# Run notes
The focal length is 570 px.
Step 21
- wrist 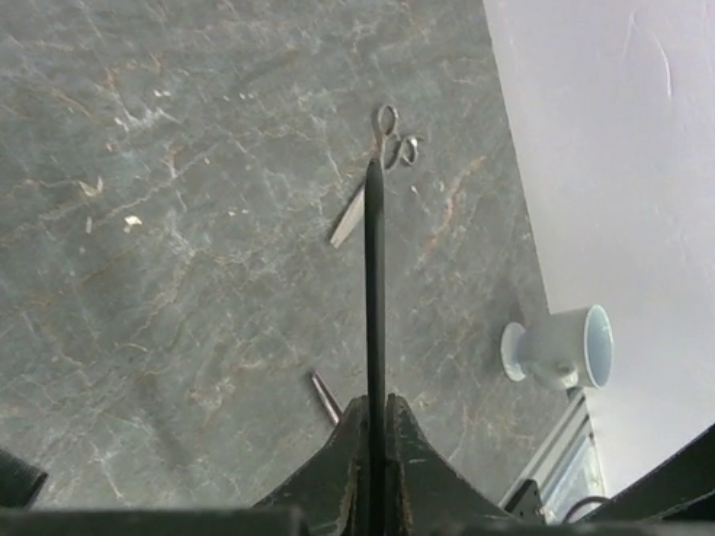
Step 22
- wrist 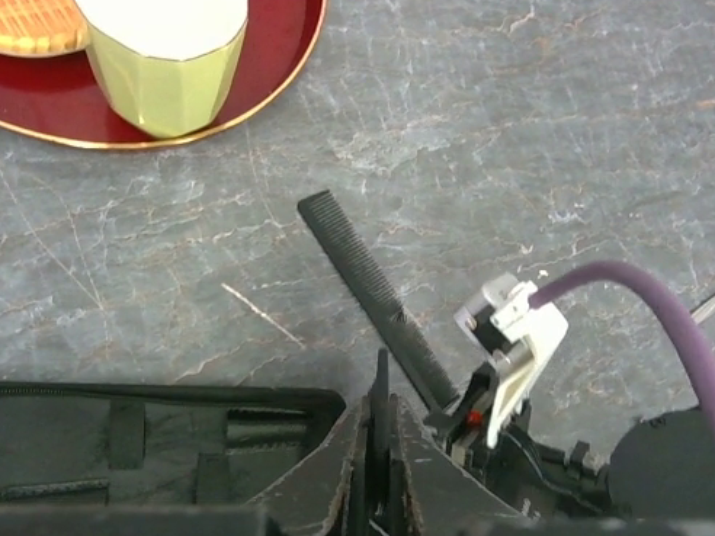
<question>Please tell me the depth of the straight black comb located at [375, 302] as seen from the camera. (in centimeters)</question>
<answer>The straight black comb located at [375, 302] sits about 41.4 cm away.</answer>
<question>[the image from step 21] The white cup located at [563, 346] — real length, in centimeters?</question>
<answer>11.5 cm end to end.</answer>
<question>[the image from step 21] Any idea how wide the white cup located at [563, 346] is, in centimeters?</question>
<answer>About 7.8 cm, judging by the image.</answer>
